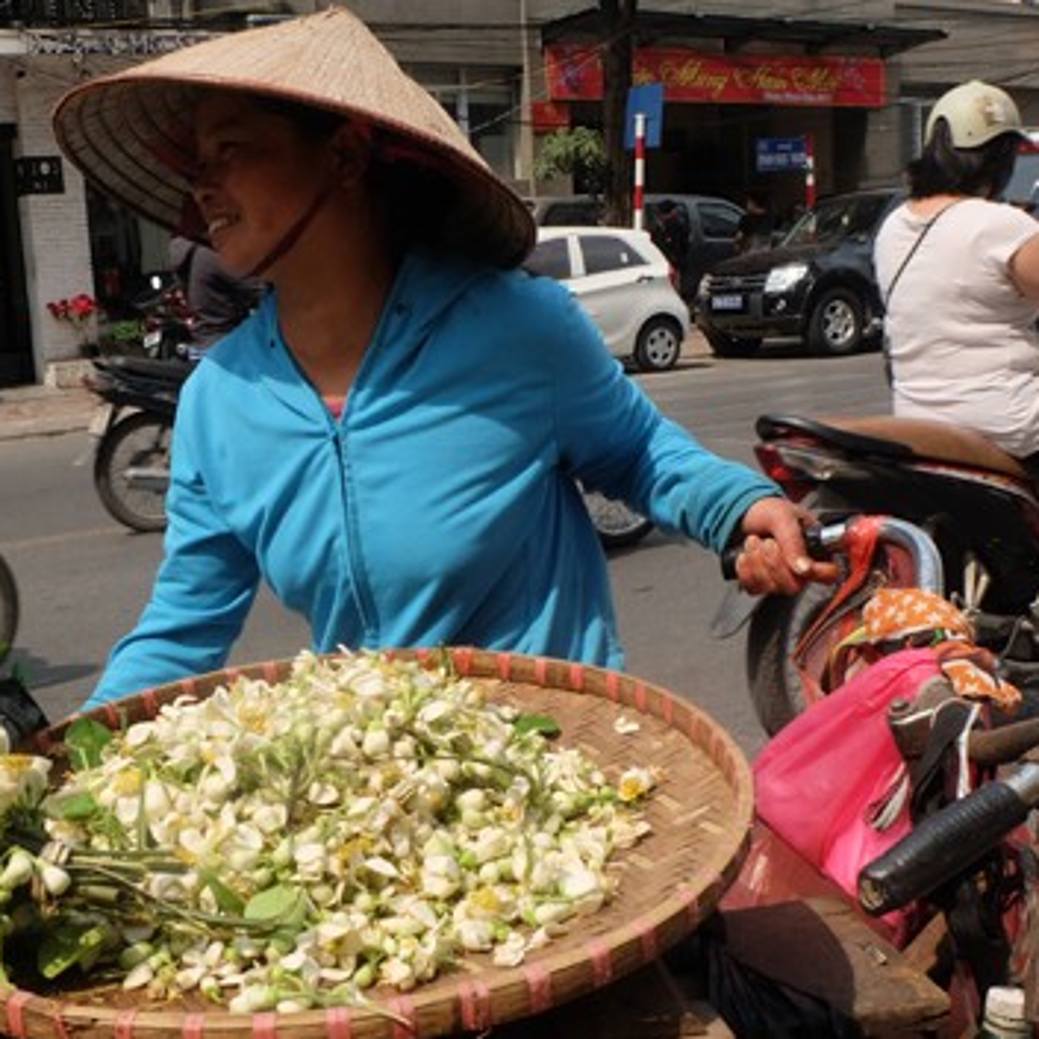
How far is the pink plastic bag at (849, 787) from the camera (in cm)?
183.5
